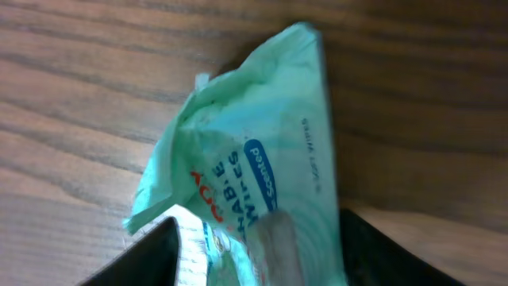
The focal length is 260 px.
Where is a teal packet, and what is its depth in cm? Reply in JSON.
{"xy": [240, 166], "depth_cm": 7.6}
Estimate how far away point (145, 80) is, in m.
0.097
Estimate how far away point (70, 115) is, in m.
0.104
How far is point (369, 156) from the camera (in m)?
0.095
